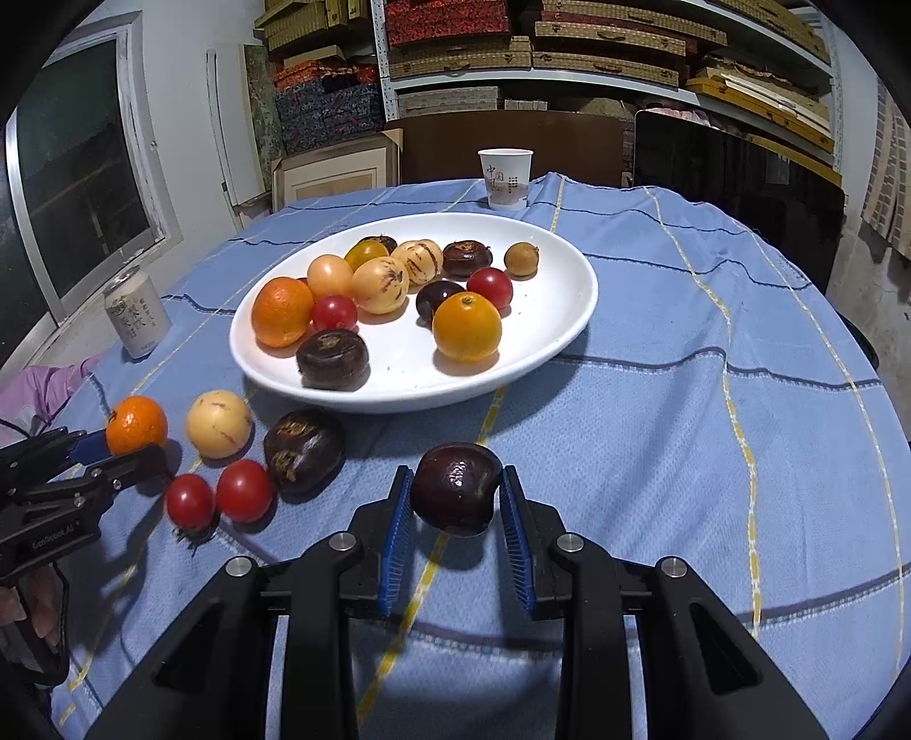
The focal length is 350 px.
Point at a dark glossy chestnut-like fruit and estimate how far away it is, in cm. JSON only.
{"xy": [456, 476], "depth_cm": 10.8}
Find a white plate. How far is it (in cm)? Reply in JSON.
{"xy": [552, 307], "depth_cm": 22.6}
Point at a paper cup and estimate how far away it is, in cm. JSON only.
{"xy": [507, 168], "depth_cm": 38.0}
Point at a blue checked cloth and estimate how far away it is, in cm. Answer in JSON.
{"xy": [716, 422], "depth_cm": 15.5}
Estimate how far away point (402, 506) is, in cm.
9.5
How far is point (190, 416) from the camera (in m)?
0.157
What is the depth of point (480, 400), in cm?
18.6
